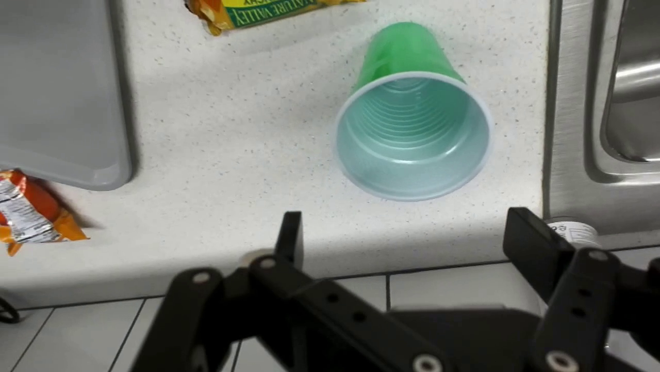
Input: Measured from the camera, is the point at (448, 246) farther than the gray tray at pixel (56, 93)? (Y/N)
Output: Y
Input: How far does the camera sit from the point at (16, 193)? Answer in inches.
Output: 16.4 in
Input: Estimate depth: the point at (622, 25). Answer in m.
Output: 0.279 m
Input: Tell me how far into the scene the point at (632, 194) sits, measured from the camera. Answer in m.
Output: 0.380 m
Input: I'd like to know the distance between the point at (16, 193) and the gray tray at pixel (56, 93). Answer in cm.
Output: 14.3 cm
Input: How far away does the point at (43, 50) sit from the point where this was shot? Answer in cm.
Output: 32.9 cm
